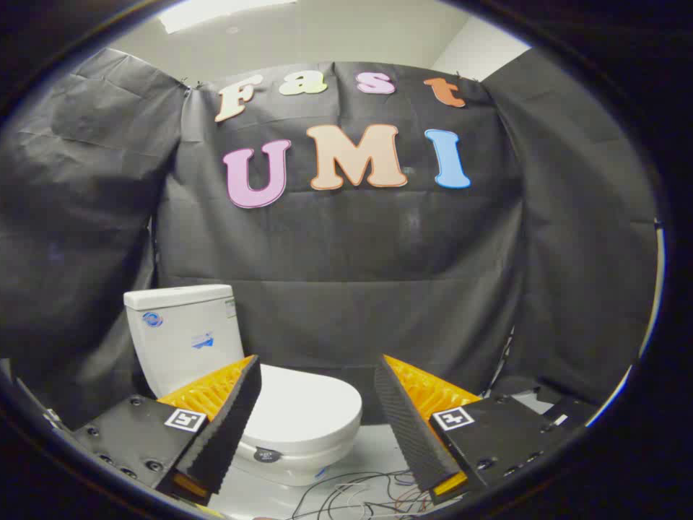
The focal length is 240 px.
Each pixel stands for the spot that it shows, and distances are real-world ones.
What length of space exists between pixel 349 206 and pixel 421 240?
0.953ft

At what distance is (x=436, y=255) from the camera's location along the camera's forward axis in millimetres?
823

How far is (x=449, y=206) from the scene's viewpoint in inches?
31.71

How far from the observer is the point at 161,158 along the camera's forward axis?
69.4 cm

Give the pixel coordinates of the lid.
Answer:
(307, 412)

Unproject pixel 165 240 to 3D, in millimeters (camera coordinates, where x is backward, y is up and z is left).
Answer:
(-771, 106, 745)

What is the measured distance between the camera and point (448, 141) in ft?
2.544

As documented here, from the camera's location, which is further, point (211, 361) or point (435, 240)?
point (435, 240)

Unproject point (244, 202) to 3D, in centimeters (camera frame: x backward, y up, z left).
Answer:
(-81.5, 25.5, 38.2)

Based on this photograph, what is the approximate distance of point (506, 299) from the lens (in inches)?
31.68

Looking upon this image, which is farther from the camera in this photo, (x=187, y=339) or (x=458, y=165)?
(x=458, y=165)

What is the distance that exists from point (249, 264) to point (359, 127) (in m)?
0.740

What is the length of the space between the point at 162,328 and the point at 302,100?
1.069 metres

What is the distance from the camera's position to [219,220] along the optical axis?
82.3 centimetres

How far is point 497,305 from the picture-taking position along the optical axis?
79.8 centimetres

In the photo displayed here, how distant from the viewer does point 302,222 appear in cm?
81.9

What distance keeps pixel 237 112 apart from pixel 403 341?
1.312m
